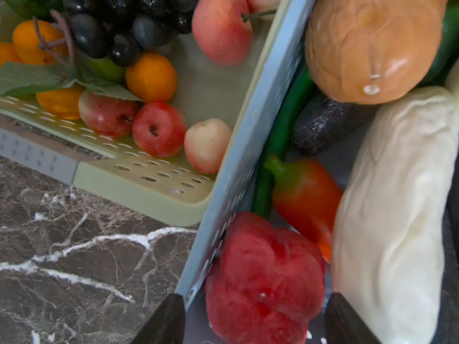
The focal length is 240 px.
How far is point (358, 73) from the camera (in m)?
0.10
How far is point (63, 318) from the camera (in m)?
0.20
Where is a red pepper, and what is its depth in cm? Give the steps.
Pixel: (308, 193)
Edges: (287, 221), (331, 177)
Apparent size = √((331 − 287)² + (221 − 177)²) = 62 px
Physical size ≈ 3.7 cm
Distance from the camera = focal length × physical size / apparent size = 240 × 3.7 / 62 = 14.3 cm
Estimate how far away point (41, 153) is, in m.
0.11
